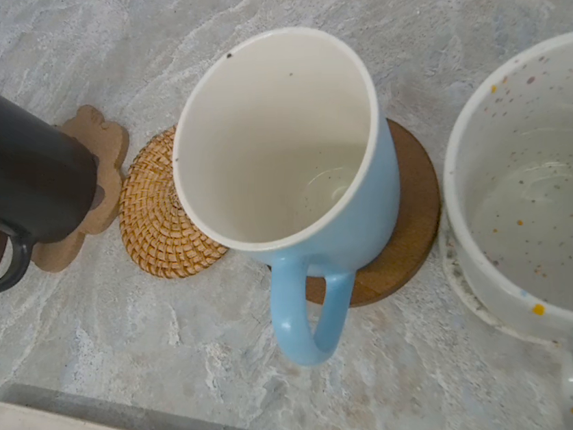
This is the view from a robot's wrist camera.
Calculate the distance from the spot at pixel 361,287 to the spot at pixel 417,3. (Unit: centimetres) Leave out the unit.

17.4

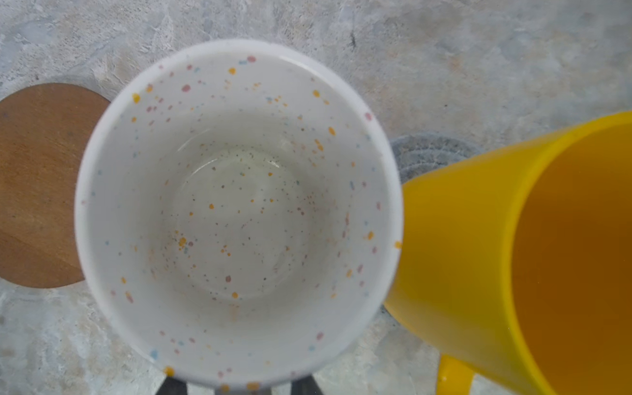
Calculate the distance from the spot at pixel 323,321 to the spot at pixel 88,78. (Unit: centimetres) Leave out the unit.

18.8

